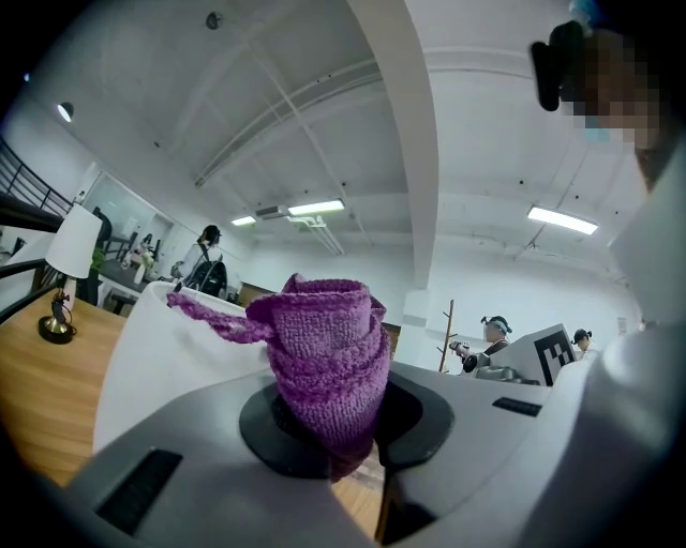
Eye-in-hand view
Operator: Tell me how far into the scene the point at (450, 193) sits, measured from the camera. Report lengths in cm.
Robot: Roughly 197.6 cm from the viewpoint.
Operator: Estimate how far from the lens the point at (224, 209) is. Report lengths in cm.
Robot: It's roughly 476.6 cm from the lens.
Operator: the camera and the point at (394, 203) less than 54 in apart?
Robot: No
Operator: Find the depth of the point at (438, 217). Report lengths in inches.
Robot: Depth: 103.5 in.
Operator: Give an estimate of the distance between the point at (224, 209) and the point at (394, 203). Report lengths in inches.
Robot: Somewhere around 220.5 in.
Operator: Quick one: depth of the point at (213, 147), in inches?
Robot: 97.5 in, roughly.
